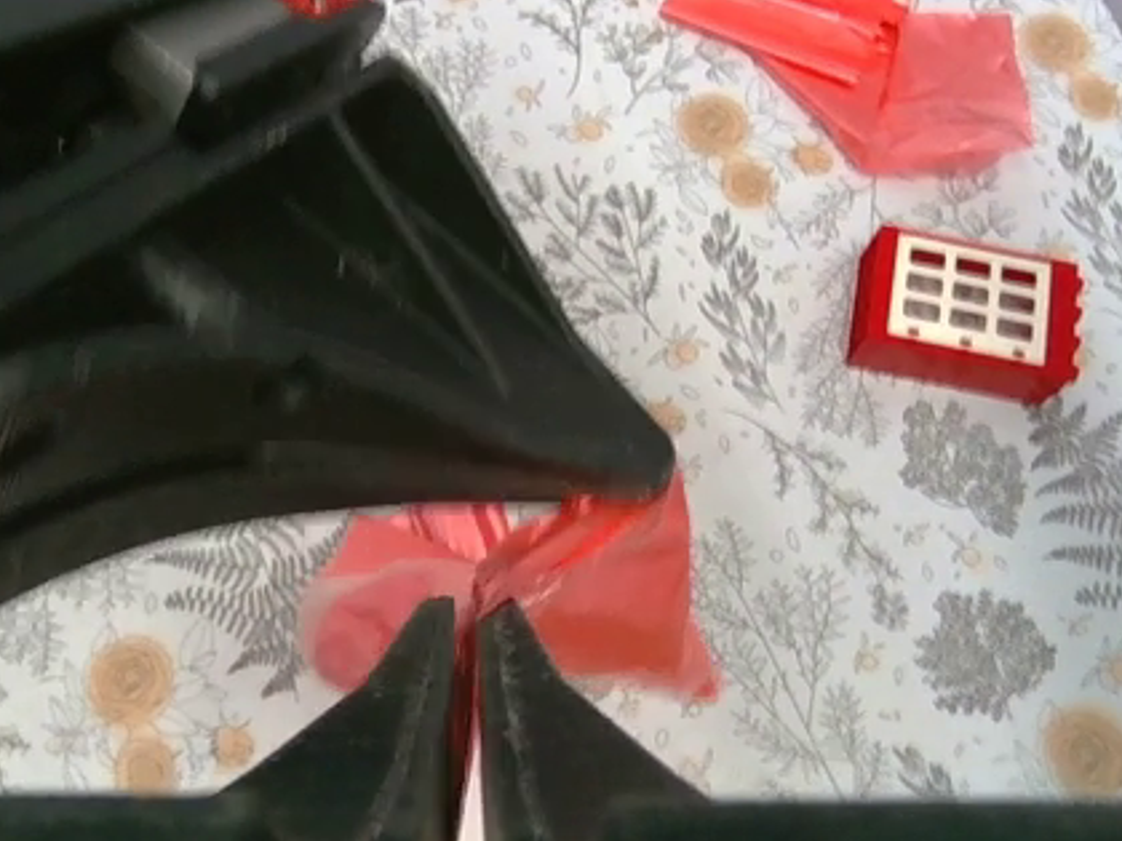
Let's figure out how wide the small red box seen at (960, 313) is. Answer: 7 cm
